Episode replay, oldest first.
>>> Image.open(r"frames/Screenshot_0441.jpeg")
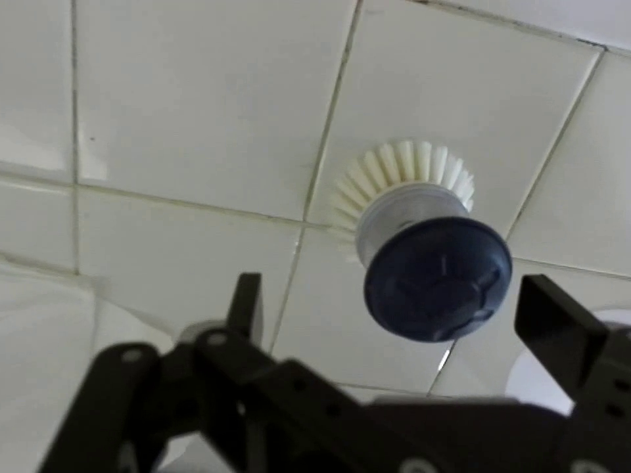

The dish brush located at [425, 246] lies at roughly 17.2 centimetres from the camera.
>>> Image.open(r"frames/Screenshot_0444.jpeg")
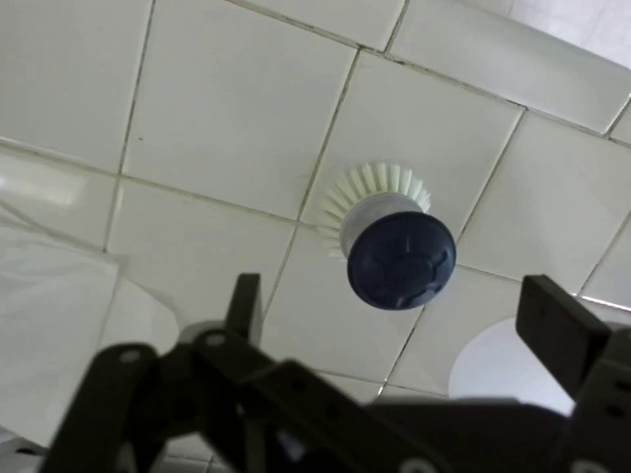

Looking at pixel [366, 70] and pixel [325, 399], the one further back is pixel [366, 70].
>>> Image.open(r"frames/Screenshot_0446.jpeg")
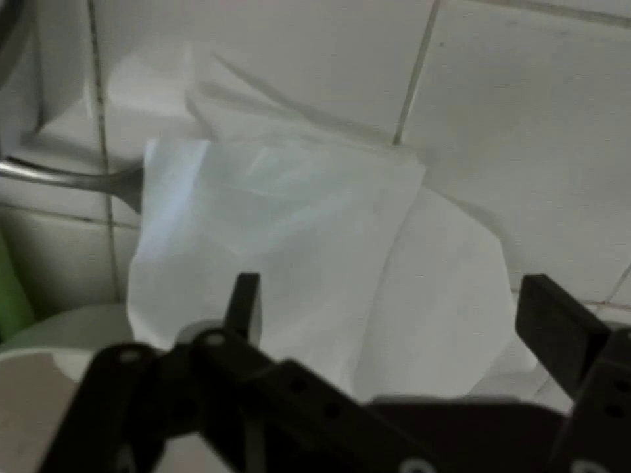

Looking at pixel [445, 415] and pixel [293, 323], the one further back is pixel [293, 323].
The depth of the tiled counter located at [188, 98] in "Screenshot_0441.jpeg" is 20.9 centimetres.
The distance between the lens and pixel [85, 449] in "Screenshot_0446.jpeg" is 8.1 centimetres.
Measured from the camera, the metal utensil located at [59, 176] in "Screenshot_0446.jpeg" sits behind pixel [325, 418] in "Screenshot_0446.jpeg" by 10.1 centimetres.
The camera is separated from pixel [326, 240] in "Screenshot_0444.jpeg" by 31.9 centimetres.
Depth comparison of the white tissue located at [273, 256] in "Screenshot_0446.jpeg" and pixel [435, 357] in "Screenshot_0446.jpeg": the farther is pixel [435, 357] in "Screenshot_0446.jpeg".
